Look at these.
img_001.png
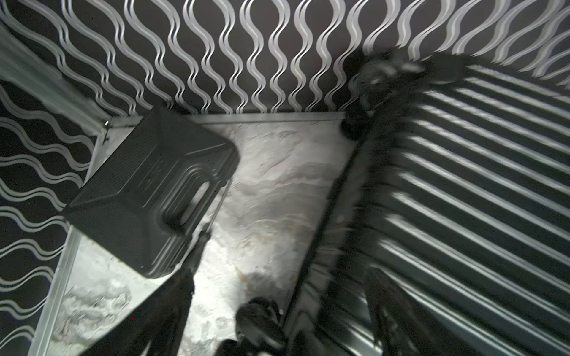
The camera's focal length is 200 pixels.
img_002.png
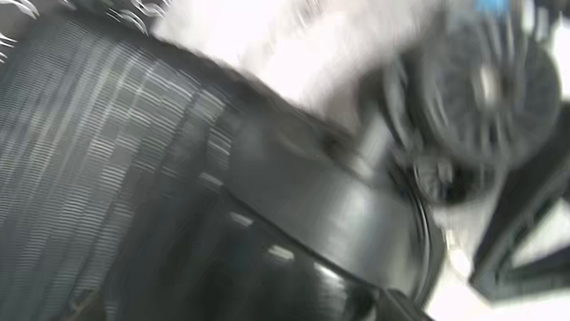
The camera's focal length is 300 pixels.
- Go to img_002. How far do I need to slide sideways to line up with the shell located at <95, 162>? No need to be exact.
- left: 10 centimeters
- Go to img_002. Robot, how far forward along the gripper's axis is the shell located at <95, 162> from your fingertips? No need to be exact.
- 11 centimeters
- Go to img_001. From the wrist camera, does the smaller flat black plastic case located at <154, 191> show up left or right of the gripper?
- left
